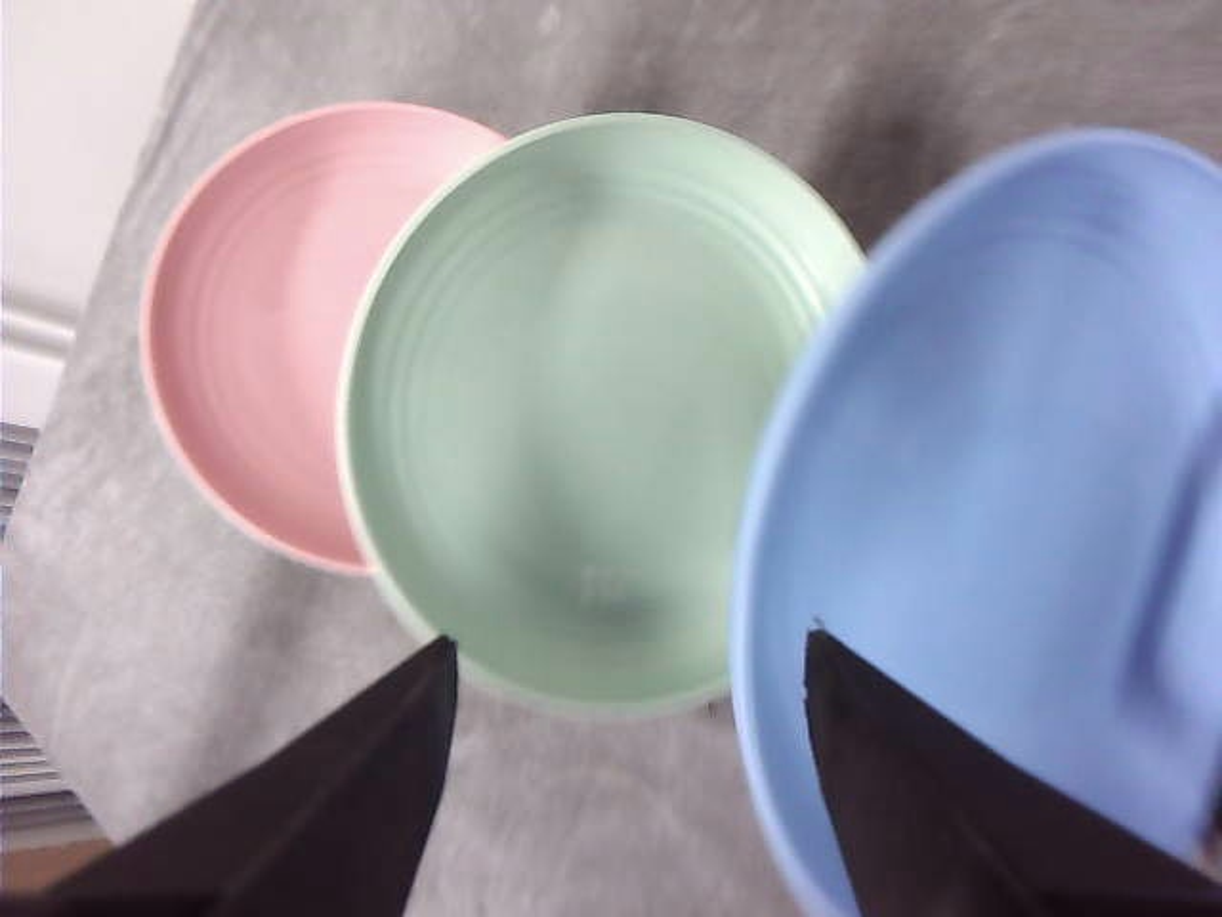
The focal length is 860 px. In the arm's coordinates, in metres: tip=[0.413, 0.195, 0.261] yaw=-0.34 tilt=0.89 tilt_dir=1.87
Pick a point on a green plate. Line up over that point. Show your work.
Green plate: pixel (583, 325)
Spot straight below the gripper: (1010, 701)
Error right in the image ≈ -0.110 m
Error up in the image ≈ 0.132 m
Image right, in the arm's axes = (cos(yaw), sin(yaw)) = (cos(-0.34), sin(-0.34)) = (0.943, -0.333)
Image up, in the arm's axes = (-sin(yaw), cos(yaw)) = (0.333, 0.943)
Move = error right * image right + error up * image up = -0.110 * (0.943, -0.333) + 0.132 * (0.333, 0.943) = (-0.060, 0.161) m
New position = tip + move = (0.413, 0.195) + (-0.060, 0.161) = (0.353, 0.356) m
Distance to move = sqrt((-0.060)^2 + 0.161^2) = 0.172 m
Lined up already (within 0.02 m)? 0.172 >= 0.02, so no
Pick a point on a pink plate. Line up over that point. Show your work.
Pink plate: pixel (264, 258)
Spot straight below the gripper: (1010, 701)
Error right in the image ≈ -0.254 m
Error up in the image ≈ 0.186 m
Image right, in the arm's axes = (cos(yaw), sin(yaw)) = (cos(-0.34), sin(-0.34)) = (0.943, -0.333)
Image up, in the arm's axes = (-sin(yaw), cos(yaw)) = (0.333, 0.943)
Move = error right * image right + error up * image up = -0.254 * (0.943, -0.333) + 0.186 * (0.333, 0.943) = (-0.178, 0.260) m
New position = tip + move = (0.413, 0.195) + (-0.178, 0.260) = (0.235, 0.455) m
Distance to move = sqrt((-0.178)^2 + 0.260^2) = 0.315 m
Lined up already (within 0.02 m)? 0.315 >= 0.02, so no
